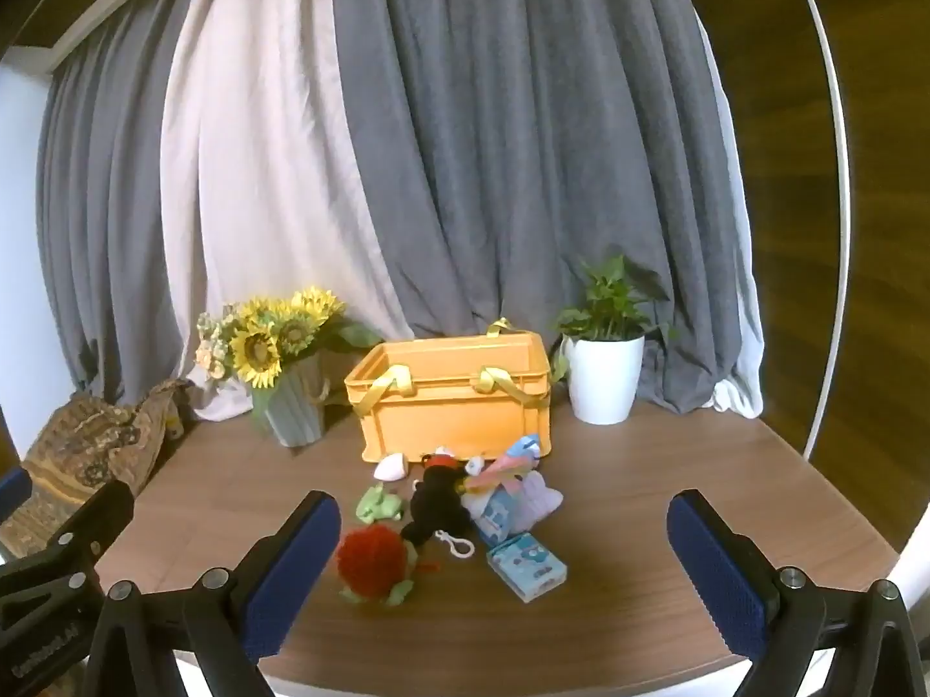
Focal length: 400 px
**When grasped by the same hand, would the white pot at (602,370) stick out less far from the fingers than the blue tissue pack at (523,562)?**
No

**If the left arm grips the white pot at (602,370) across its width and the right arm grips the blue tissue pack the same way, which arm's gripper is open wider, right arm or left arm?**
Left arm

